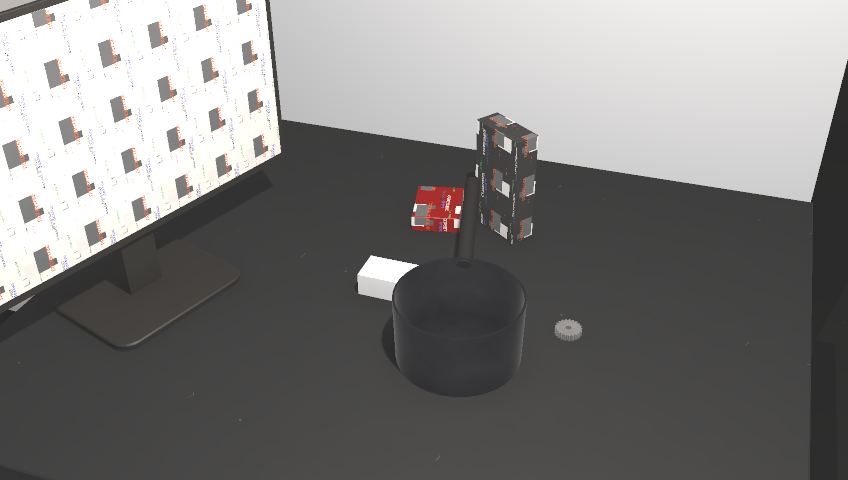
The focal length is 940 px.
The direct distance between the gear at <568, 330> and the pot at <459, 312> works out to 0.15m.
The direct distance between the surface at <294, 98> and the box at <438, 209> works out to 0.59m.
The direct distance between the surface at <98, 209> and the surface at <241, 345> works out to 0.26m.
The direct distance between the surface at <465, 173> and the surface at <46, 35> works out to 0.76m.
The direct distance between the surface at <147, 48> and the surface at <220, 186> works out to 0.26m.
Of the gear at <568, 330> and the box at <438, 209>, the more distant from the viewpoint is the box.
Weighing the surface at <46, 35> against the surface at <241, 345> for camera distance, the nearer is the surface at <46, 35>.
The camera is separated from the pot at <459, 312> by 1.30m.
